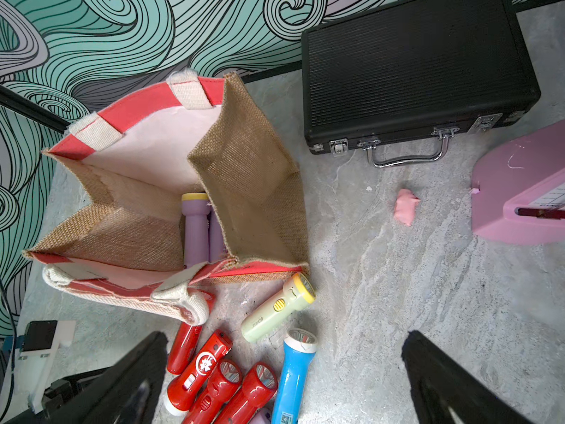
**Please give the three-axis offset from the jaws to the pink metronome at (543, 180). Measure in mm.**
right 250, up 10, forward 154

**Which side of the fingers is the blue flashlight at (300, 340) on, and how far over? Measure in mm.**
right 28

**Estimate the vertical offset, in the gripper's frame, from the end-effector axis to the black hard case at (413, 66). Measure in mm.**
up 107

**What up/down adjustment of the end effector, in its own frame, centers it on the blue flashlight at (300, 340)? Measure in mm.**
down 207

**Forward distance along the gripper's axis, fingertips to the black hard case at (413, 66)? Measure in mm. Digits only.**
342

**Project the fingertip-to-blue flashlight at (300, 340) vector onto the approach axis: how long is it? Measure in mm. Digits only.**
154

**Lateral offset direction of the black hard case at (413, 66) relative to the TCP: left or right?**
right

